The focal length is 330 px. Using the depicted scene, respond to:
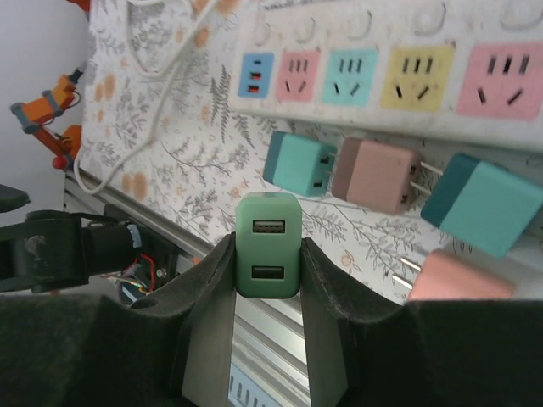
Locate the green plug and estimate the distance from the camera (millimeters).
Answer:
(268, 246), 128 millimeters

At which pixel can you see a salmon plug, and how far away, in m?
(459, 275), 0.174 m

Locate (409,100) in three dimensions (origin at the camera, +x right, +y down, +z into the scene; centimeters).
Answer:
(7.5, -5.6, 18.3)

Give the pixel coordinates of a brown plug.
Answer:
(377,174)

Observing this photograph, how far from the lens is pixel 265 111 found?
25.6 centimetres

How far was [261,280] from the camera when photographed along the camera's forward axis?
0.13 m

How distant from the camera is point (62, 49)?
602mm

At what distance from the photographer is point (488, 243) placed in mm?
164

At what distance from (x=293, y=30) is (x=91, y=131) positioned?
46.6 cm

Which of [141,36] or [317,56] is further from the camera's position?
[141,36]

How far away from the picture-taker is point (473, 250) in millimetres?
191

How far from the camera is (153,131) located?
0.42 metres

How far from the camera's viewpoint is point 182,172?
384 mm

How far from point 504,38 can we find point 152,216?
15.84 inches

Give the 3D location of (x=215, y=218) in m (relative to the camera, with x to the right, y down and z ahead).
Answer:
(-0.060, 0.017, 0.347)

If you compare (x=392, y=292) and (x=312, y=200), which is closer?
(x=392, y=292)

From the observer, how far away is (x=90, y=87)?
56.5 cm

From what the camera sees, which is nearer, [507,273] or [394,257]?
[507,273]

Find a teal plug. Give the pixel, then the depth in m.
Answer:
(297, 164), 0.242 m

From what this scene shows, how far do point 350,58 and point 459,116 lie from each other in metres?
0.08

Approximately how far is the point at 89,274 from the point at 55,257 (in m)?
0.05
